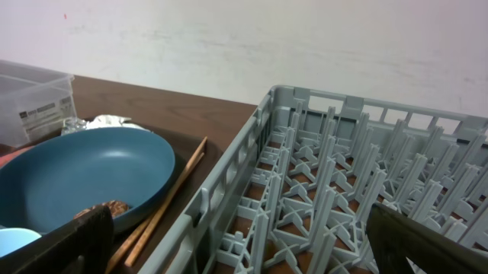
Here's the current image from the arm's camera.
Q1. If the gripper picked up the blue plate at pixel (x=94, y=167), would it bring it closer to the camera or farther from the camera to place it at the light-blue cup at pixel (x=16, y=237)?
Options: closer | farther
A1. closer

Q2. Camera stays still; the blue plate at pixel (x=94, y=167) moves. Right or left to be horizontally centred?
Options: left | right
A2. right

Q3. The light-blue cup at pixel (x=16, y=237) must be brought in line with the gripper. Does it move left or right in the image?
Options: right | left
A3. right

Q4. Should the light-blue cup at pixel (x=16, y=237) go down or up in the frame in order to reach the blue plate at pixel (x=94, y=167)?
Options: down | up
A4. up

